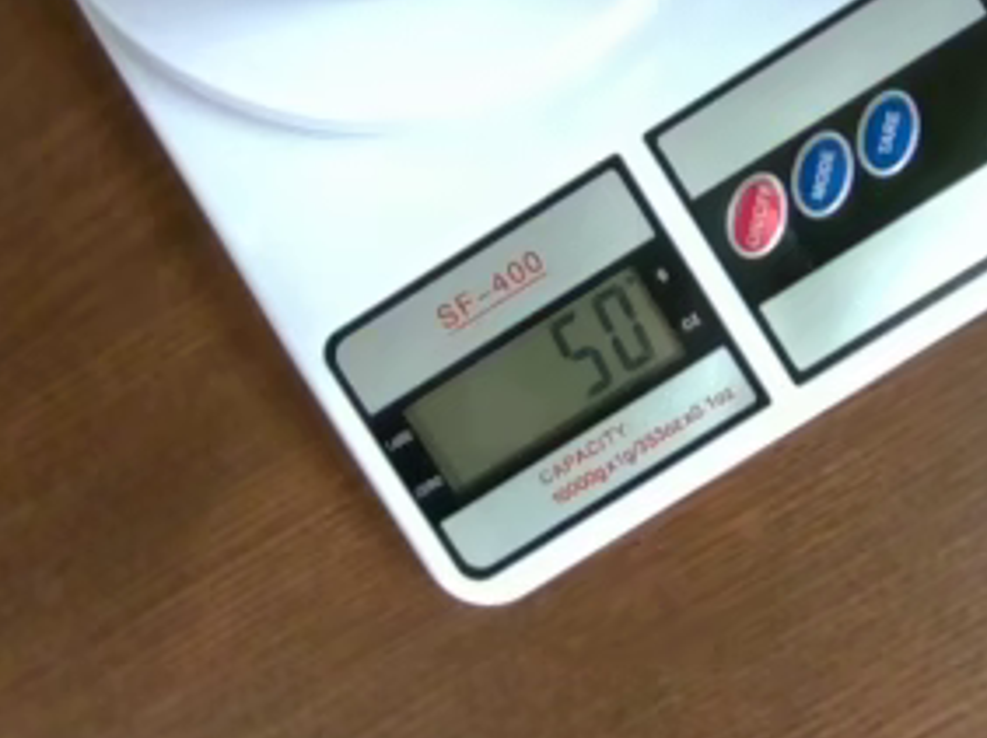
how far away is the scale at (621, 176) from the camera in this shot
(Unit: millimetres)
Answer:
Roughly 214 millimetres.
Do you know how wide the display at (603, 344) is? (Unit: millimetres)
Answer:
roughly 21 millimetres
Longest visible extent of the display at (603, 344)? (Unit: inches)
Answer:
2.0 inches end to end.
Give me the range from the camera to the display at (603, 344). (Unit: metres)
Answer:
Depth: 0.216 metres.
